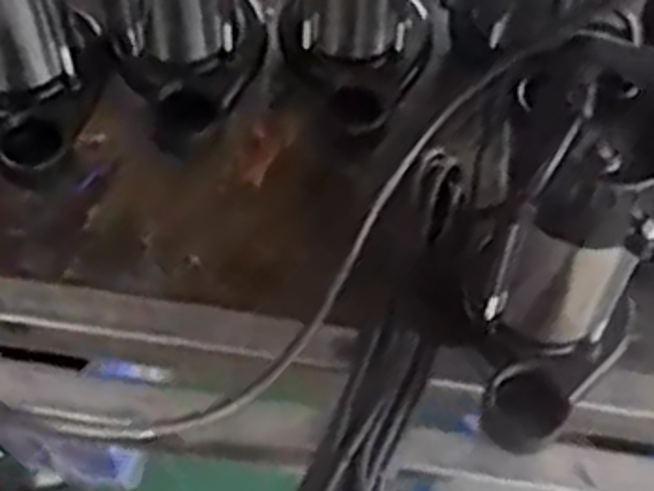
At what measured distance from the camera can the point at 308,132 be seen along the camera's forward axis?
2.946 feet

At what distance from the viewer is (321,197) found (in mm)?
889

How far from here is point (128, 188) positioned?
88.0cm

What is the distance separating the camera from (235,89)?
0.875 meters

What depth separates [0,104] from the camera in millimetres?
866

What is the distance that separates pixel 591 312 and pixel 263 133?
0.315m

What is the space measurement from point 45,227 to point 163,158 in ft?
0.340

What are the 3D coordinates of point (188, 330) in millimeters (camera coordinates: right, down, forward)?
(-102, 63, 844)

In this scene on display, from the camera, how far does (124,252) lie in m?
0.864

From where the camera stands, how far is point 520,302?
2.451 ft

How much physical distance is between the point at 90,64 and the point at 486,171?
315 millimetres

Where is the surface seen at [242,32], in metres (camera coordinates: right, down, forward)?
(-0.065, -0.168, 0.879)

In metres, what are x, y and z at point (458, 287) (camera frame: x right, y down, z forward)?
(0.096, 0.030, 0.814)

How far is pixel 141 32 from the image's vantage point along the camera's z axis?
83.0 cm

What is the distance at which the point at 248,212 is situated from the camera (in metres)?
0.887
